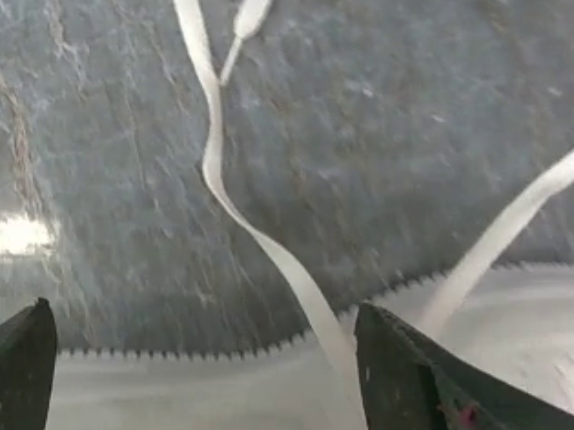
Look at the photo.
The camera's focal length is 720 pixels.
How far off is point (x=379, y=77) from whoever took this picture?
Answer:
approx. 25.8 cm
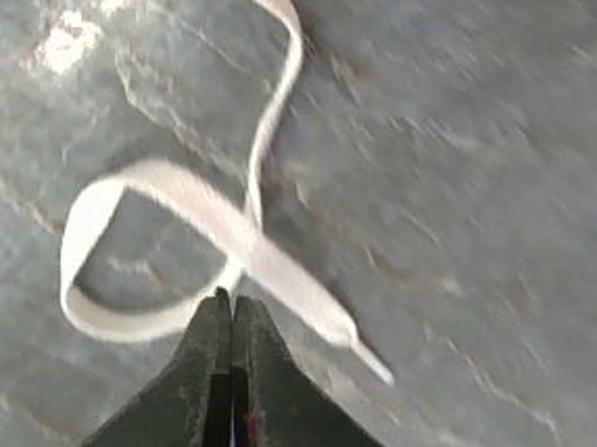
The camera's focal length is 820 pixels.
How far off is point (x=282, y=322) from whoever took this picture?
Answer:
approx. 19.4 cm
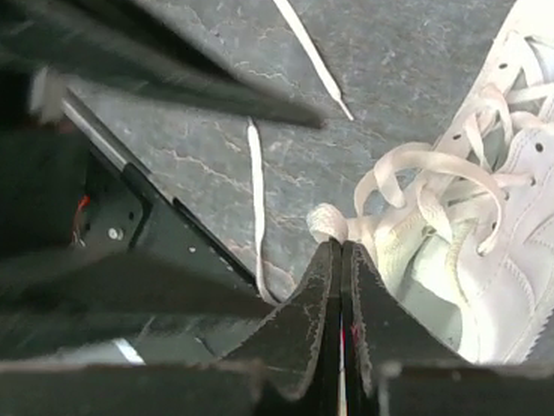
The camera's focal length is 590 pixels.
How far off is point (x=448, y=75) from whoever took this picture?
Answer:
approx. 33.6 cm
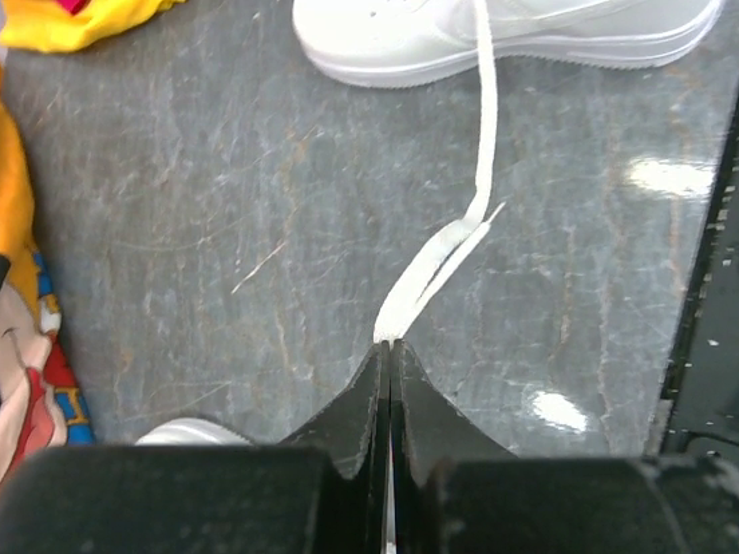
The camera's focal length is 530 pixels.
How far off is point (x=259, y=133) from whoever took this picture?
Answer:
approx. 45.1 cm
